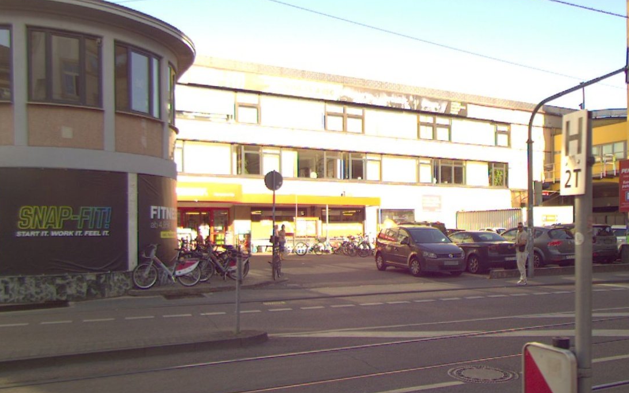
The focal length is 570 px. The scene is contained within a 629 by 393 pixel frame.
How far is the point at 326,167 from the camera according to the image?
128ft

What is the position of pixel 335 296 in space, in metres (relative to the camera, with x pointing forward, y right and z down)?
(12.71, 0.49, 2.18)

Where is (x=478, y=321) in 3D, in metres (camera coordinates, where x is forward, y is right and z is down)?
(8.93, 2.68, 1.95)

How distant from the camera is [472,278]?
51.8 ft

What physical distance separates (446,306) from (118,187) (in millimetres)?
8506

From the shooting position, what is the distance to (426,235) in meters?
18.6

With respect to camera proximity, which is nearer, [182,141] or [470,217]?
[182,141]

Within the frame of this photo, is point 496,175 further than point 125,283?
Yes

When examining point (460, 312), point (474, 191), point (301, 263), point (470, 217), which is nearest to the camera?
point (460, 312)

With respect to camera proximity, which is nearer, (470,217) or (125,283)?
(125,283)

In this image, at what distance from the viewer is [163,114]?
16.0 metres

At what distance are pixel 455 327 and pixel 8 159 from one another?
10.6 m

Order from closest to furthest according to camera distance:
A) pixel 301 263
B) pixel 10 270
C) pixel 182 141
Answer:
pixel 10 270 → pixel 301 263 → pixel 182 141

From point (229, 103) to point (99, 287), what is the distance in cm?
2196

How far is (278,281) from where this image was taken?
51.8 feet

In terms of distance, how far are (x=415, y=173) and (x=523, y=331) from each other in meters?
32.1

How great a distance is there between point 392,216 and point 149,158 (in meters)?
24.8

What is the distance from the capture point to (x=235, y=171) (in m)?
33.9

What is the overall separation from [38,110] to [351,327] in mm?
9243

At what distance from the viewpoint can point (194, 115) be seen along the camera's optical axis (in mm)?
33143

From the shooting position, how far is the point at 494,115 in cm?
4266

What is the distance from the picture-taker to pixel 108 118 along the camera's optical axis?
14.4 m

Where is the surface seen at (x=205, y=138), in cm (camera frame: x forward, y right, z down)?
(3381, -612, -313)
